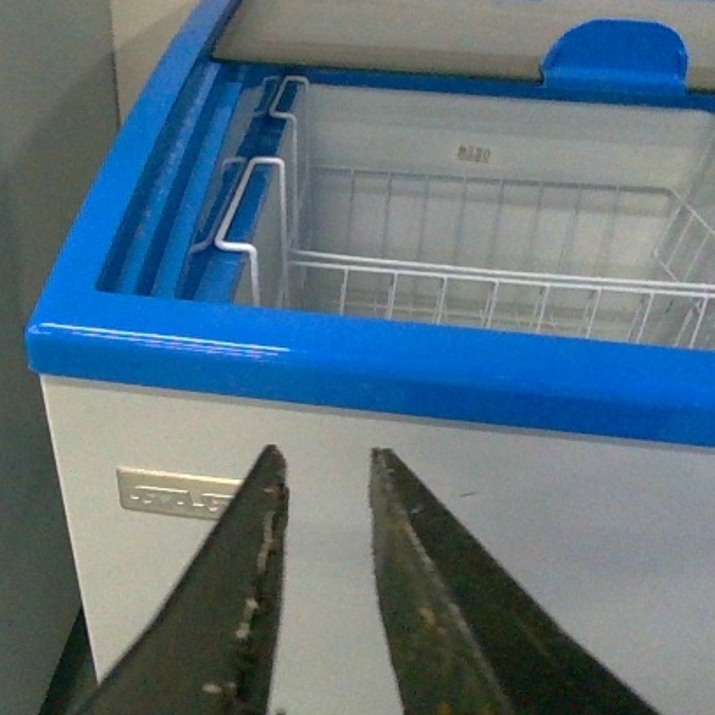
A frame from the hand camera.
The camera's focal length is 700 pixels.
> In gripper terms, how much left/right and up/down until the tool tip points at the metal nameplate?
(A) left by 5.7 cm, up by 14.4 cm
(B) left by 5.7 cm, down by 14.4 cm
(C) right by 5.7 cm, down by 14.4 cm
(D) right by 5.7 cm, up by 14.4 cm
B
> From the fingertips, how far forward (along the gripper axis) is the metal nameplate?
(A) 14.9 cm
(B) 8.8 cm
A
